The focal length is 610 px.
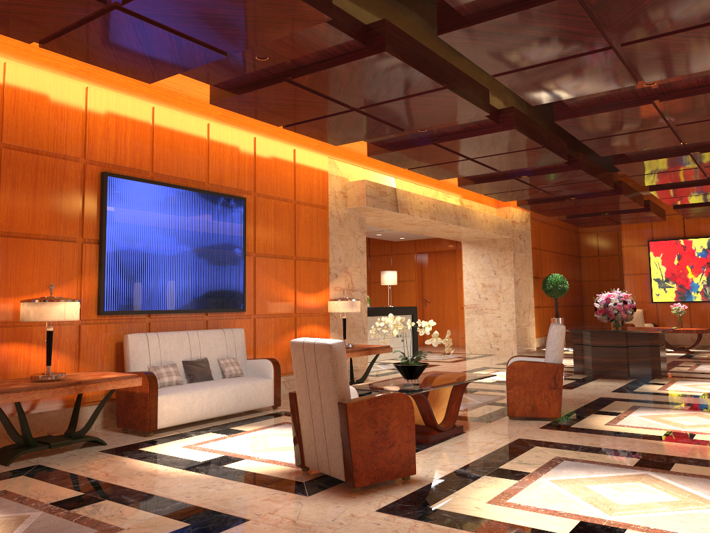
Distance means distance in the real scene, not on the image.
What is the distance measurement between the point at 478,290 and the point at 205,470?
37.1ft

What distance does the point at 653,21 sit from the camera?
463cm

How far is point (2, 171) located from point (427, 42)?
4.57m

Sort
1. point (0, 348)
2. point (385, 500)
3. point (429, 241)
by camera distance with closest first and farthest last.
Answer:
point (385, 500) < point (0, 348) < point (429, 241)

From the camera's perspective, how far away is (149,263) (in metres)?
6.62

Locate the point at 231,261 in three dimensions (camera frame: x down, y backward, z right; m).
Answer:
(0.24, -7.59, -1.53)

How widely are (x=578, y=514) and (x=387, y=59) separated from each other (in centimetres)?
372

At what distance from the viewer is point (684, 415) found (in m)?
6.38

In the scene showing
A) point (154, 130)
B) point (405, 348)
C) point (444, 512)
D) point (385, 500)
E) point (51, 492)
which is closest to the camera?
point (444, 512)

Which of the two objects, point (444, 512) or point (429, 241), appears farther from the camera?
point (429, 241)

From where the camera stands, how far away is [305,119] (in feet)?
22.7

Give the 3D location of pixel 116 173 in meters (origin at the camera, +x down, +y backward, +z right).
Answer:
(-0.70, -6.36, -2.47)

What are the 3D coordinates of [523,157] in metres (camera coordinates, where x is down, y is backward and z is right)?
(-1.22, -8.89, 2.44)

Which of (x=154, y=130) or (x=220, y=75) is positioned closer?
(x=220, y=75)

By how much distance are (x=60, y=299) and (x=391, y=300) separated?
13478 mm

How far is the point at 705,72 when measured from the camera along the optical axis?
19.5 ft

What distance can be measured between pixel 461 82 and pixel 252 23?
99.6 inches

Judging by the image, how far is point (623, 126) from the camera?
7.41 metres

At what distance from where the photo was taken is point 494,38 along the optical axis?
4.89m

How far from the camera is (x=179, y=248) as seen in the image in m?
6.96

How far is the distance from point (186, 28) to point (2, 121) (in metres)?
2.17

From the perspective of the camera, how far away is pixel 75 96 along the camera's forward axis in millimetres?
6126
